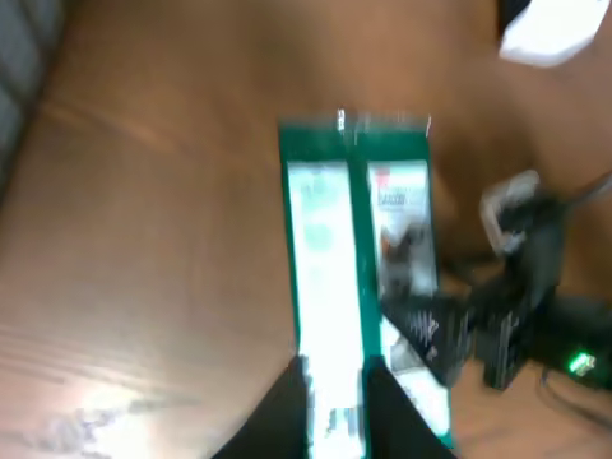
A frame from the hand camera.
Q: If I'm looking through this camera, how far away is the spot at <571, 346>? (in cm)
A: In this image, the depth of the spot at <571, 346> is roughly 24.1 cm.
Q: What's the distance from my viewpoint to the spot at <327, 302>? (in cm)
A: In camera coordinates, the spot at <327, 302> has a depth of 35.2 cm.
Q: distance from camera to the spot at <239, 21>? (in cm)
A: The distance from the camera to the spot at <239, 21> is 35.0 cm.
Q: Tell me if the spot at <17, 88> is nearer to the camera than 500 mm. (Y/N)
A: Y.
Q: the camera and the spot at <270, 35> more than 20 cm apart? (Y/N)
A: Y.
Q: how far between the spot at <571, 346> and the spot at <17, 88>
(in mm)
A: The real-world distance between the spot at <571, 346> and the spot at <17, 88> is approximately 365 mm.
